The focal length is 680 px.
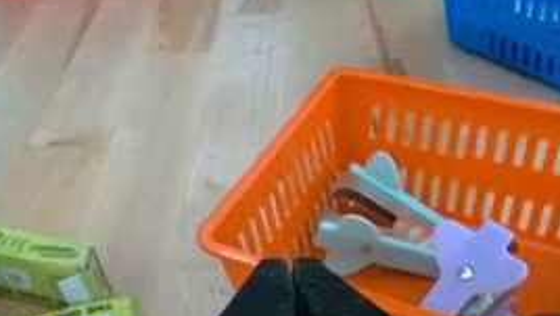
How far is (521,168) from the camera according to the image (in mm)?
257

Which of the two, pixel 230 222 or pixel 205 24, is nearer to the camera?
pixel 230 222

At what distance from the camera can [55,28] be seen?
0.45 m

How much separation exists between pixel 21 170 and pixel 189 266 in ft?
0.37

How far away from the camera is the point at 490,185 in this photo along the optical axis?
26.5 cm

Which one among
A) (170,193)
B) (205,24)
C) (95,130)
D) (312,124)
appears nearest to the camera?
(312,124)

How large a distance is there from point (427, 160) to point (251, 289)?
190 millimetres

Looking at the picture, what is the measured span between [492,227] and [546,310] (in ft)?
0.18

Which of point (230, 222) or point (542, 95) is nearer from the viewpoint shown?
point (230, 222)

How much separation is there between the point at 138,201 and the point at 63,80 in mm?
130

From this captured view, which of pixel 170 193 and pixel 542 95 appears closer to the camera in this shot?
pixel 170 193

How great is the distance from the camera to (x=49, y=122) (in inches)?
14.26

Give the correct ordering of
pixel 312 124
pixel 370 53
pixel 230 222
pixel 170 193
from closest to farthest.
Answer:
pixel 230 222
pixel 312 124
pixel 170 193
pixel 370 53

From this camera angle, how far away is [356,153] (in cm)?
28.0

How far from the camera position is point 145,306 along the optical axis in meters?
0.26

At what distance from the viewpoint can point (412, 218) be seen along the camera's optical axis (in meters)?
0.26

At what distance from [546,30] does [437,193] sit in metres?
0.12

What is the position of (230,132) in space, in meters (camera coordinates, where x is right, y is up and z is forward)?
(-0.025, 0.012, 0.345)

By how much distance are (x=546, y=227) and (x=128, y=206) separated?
174mm

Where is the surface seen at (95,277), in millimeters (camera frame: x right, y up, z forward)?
(-67, -43, 243)

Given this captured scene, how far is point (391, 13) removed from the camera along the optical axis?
0.44m

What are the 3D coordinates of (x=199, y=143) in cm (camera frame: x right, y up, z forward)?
(-4.1, 0.7, 34.0)

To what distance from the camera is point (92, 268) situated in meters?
0.24
